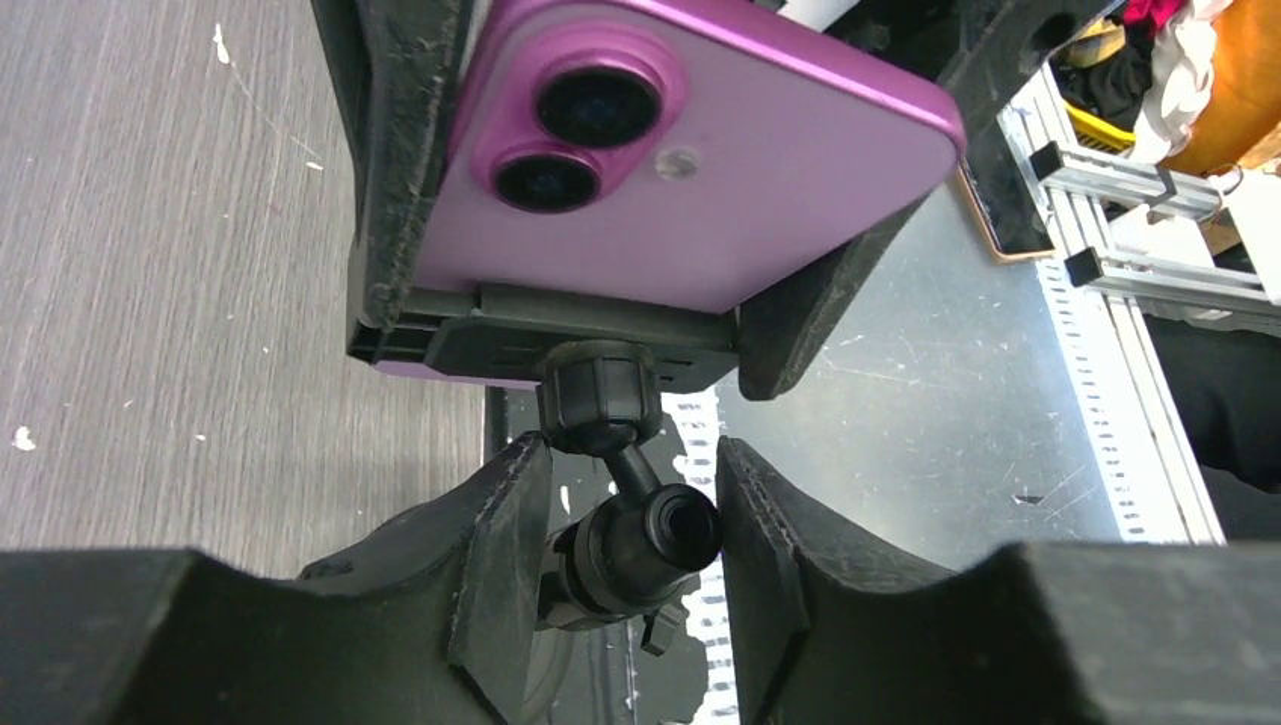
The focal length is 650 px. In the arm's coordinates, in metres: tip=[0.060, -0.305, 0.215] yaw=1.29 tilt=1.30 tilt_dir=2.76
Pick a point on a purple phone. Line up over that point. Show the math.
Purple phone: pixel (686, 142)
Going straight down, the gripper lands at: (626, 444)
Error right in the picture ≈ -0.017 m, after correcting for the viewing angle (in raw pixels, the point is right of the landing spot)
Error up in the picture ≈ 0.018 m
Picture right, in the arm's axes = (cos(yaw), sin(yaw)) = (cos(1.29), sin(1.29)) = (0.277, 0.961)
Picture up, in the arm's axes = (-sin(yaw), cos(yaw)) = (-0.961, 0.277)
Move = error right * picture right + error up * picture up = -0.017 * (0.277, 0.961) + 0.018 * (-0.961, 0.277) = (-0.022, -0.011) m
Target = tip + move = (0.060, -0.305) + (-0.022, -0.011) = (0.038, -0.316) m
Length of the move = sqrt((-0.022)^2 + (-0.011)^2) = 0.025 m
Lined up before the move (within 0.02 m)? 0.025 >= 0.02, so no
